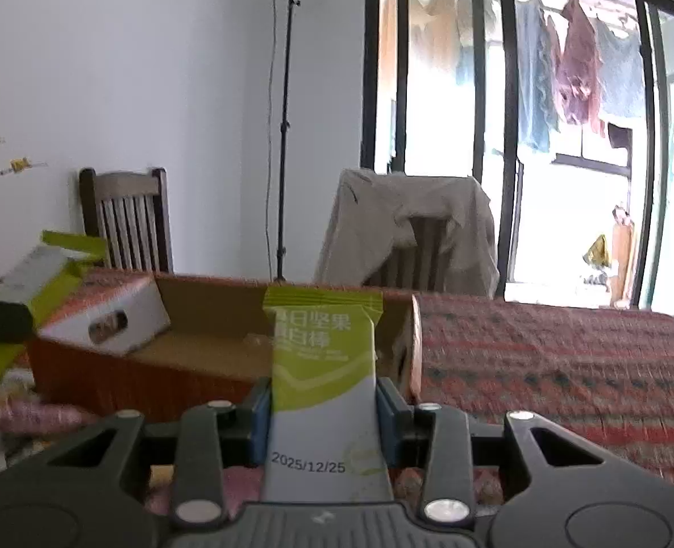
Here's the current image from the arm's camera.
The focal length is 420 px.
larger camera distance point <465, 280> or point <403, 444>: Point <465, 280>.
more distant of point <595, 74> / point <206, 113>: Point <595, 74>.
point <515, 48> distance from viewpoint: 1.8 m.
